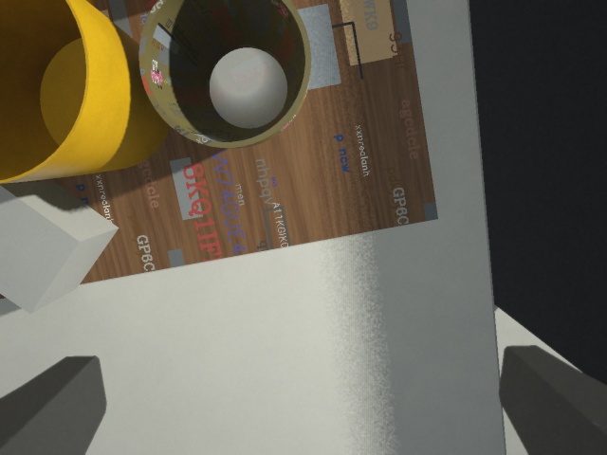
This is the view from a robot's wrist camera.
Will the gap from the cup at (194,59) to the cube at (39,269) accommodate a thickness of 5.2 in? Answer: no
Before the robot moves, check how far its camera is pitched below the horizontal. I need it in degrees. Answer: 82°
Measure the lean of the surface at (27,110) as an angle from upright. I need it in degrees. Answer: 3°
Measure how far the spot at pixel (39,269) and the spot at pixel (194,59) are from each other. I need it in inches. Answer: 5.6 in
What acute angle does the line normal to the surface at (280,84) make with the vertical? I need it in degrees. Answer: 0°
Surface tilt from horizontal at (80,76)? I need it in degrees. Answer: 0°
